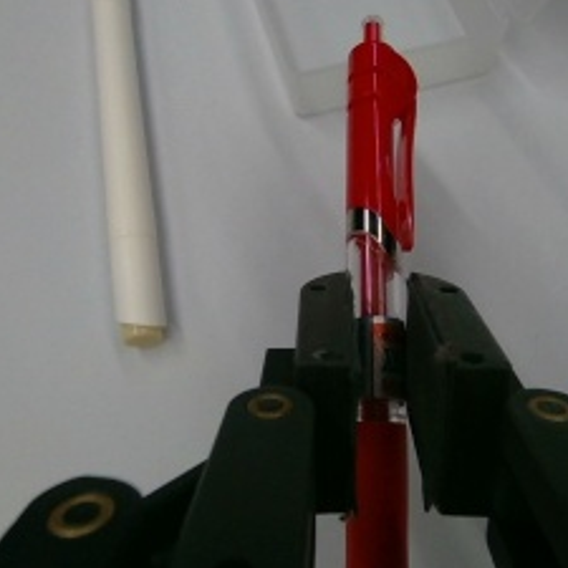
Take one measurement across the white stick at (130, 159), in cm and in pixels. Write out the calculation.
Real span ≈ 1.2 cm
Edges: (105, 162), (148, 157)
Apparent span = √((148 − 105)² + (162 − 157)²) = 43 px
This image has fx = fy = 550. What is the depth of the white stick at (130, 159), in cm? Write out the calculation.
Distance = focal length × real span / apparent span = 550 × 1.2 / 43 = 15.3 cm
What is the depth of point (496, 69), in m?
0.186
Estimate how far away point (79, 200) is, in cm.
16.7
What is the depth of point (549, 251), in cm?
16.0
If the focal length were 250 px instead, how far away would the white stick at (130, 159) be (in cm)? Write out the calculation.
Distance = focal length × real span / apparent span = 250 × 1.2 / 43 = 7.0 cm
